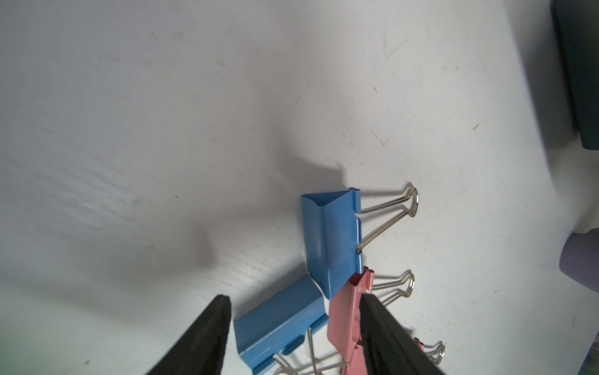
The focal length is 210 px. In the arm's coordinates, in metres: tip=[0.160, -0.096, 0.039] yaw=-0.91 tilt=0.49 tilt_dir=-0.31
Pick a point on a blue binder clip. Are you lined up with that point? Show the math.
Blue binder clip: pixel (271, 330)
Spot straight below the gripper: (272, 261)
Gap right in the picture ≈ -0.007 m
Gap up in the picture ≈ -0.027 m
Picture right, in the arm's axes = (cos(yaw), sin(yaw)) = (cos(-0.91), sin(-0.91)) = (0.614, -0.790)
Picture up, in the arm's axes = (-sin(yaw), cos(yaw)) = (0.790, 0.614)
Move = gap right × picture right + gap up × picture up = -0.007 × (0.614, -0.790) + (-0.027) × (0.790, 0.614) = (-0.026, -0.011) m
Goal = tip + move = (0.160, -0.096) + (-0.026, -0.011) = (0.134, -0.107) m
Distance to move = √((-0.026)² + (-0.011)²) = 0.028 m
Lined up (within 0.02 m)? 0.028 ≥ 0.02, so no
